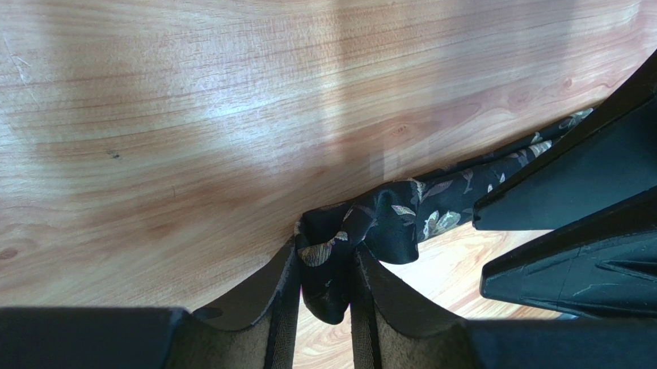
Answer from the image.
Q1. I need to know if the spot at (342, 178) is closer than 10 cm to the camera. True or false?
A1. False.

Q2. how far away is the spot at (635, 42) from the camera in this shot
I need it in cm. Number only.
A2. 25.3

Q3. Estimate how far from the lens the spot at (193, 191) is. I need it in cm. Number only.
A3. 12.1

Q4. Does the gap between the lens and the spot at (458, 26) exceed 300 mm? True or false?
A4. False.

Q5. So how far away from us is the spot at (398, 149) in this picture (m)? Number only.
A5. 0.165

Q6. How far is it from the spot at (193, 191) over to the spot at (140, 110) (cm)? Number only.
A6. 3.0

